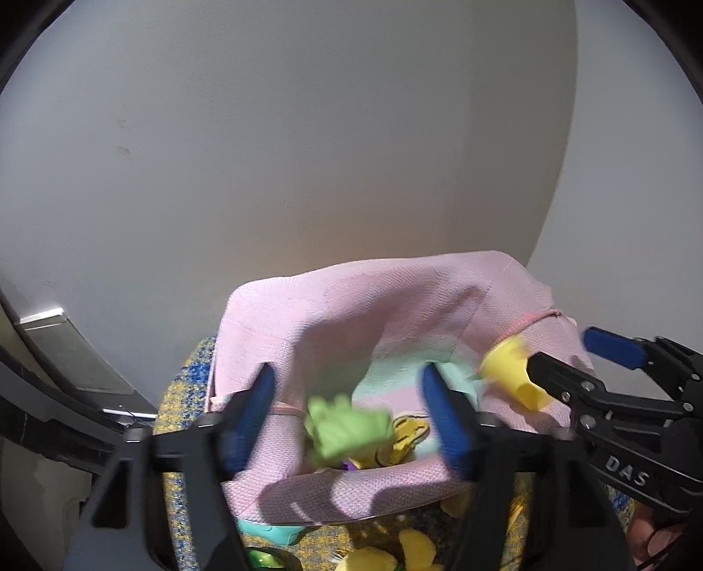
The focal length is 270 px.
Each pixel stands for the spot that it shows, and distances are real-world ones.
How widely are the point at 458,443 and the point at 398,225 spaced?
0.28m

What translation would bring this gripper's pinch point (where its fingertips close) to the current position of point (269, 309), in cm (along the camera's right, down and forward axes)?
(-6.4, -2.3, 7.9)

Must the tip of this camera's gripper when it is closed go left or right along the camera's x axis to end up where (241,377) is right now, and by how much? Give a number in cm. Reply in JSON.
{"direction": "left", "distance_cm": 7.2}

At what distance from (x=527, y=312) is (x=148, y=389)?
759 millimetres

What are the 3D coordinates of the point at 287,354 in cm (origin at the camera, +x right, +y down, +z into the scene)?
(-4.3, 4.1, 18.2)

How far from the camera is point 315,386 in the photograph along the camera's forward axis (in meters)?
0.25

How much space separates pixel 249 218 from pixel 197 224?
0.216 feet

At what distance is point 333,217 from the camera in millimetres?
300

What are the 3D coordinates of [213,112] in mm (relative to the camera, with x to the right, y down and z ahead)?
(-132, -178, 192)

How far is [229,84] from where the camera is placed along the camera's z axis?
176mm

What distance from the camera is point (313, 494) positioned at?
111 millimetres

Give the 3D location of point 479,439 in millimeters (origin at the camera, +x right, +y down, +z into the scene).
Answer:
(39, 43, 65)

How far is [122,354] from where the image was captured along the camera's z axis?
1.325 ft

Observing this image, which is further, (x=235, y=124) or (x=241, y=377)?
(x=235, y=124)

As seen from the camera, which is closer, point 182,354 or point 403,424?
point 403,424

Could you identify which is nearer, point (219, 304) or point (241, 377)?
point (241, 377)

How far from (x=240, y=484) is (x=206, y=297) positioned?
28.9cm

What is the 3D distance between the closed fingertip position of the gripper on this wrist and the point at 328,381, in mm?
158

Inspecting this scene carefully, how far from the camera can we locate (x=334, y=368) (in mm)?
270

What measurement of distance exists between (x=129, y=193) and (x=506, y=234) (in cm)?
51.1

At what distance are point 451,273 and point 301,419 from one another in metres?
0.18

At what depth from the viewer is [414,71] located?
0.19 meters

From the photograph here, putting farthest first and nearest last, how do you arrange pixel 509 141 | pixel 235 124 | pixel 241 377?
pixel 509 141 → pixel 235 124 → pixel 241 377

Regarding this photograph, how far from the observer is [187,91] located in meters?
0.17

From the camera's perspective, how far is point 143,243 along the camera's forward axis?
0.27 meters

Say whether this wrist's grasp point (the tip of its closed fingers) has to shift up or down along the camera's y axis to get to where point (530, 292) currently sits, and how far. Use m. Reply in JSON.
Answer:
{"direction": "up", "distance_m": 0.038}

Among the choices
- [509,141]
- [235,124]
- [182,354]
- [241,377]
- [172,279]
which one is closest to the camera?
[241,377]
